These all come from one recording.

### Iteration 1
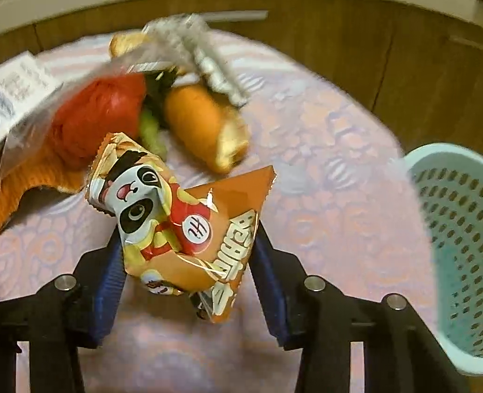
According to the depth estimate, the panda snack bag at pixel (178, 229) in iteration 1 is 100 millimeters from the camera.
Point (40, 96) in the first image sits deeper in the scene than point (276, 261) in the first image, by 94 millimeters.

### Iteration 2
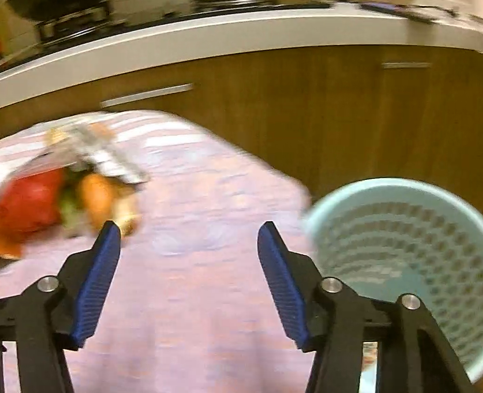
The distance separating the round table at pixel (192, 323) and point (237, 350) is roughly 35 millimeters.
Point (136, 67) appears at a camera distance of 379 millimeters.

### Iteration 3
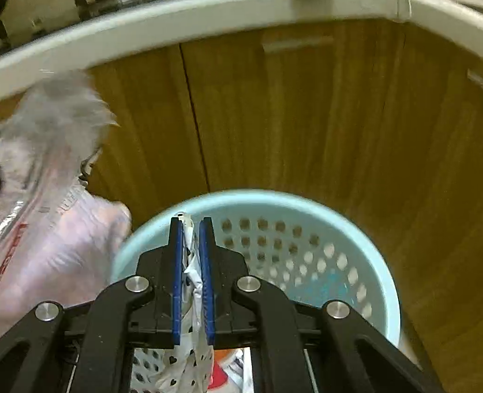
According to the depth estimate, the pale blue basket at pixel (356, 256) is 266 millimeters from the camera.
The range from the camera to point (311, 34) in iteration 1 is 389 millimeters.
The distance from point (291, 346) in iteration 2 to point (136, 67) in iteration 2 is 406 millimeters.
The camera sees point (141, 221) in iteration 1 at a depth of 100 millimeters.
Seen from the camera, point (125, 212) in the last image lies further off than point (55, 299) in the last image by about 109 millimeters.
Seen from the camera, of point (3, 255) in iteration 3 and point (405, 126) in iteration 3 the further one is point (405, 126) in iteration 3.
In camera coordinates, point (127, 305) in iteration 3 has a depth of 71 millimeters.
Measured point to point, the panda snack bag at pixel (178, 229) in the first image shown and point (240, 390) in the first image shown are 90 millimeters apart.
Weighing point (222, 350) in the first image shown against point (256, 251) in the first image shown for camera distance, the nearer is point (256, 251) in the first image shown.
